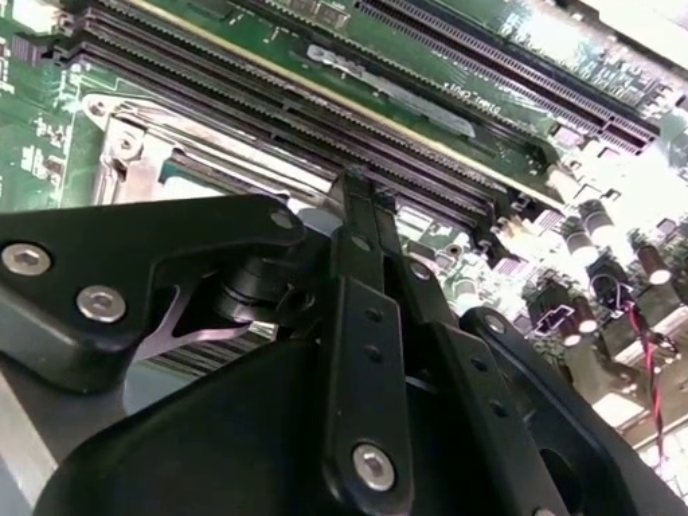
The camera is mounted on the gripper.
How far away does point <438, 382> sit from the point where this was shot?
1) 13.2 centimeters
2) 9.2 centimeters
2)

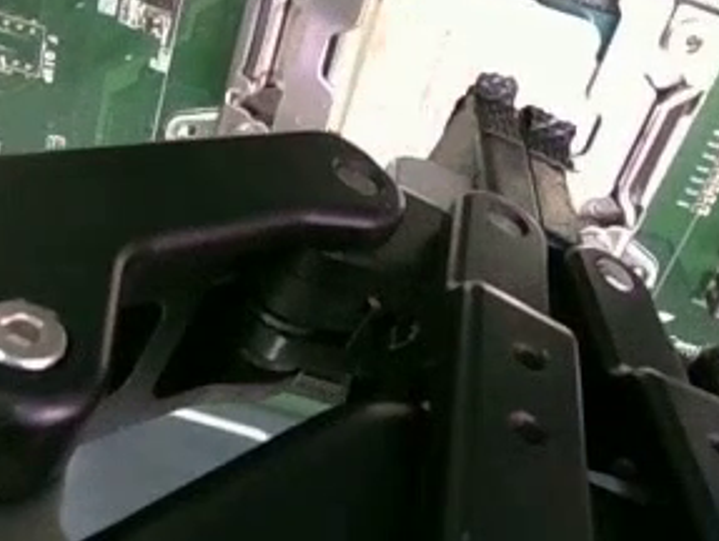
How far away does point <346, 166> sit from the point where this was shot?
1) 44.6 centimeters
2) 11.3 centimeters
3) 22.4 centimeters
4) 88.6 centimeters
2)

